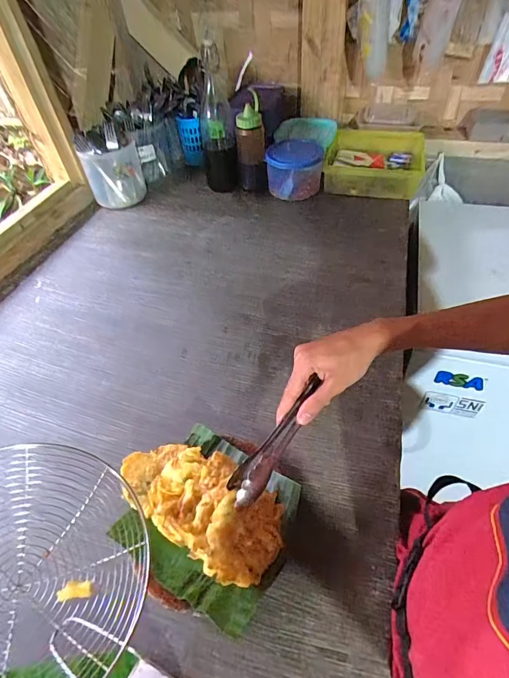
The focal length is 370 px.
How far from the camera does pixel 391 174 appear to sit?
901 millimetres

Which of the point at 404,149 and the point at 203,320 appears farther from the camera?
the point at 404,149

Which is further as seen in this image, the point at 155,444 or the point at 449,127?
the point at 449,127

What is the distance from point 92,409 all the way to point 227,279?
34.6cm

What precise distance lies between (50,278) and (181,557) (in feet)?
2.08

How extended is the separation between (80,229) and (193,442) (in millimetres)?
688

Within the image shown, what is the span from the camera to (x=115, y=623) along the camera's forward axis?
0.29 meters

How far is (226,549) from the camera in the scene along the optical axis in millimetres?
370

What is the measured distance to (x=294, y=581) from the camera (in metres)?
0.40

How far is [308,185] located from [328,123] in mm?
246

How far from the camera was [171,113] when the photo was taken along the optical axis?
0.99 metres

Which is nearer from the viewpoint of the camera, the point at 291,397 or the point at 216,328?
the point at 291,397

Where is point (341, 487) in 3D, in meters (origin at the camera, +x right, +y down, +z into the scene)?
(0.108, 0.185, 0.465)

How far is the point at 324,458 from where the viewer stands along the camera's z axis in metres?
0.49

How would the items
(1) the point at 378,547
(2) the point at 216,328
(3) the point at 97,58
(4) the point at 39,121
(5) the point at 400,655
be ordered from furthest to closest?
(3) the point at 97,58, (4) the point at 39,121, (2) the point at 216,328, (1) the point at 378,547, (5) the point at 400,655

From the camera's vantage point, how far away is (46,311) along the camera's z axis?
2.352 ft

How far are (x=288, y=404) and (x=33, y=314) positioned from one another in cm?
55.4

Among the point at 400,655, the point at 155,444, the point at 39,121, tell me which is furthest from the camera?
the point at 39,121

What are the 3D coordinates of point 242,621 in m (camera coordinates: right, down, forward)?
(-0.011, 0.272, 0.359)

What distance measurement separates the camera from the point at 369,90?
3.282 ft

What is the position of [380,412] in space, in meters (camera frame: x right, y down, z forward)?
(0.179, 0.104, 0.528)

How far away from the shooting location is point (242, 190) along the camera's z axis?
0.96 metres

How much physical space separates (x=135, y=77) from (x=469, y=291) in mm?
1201
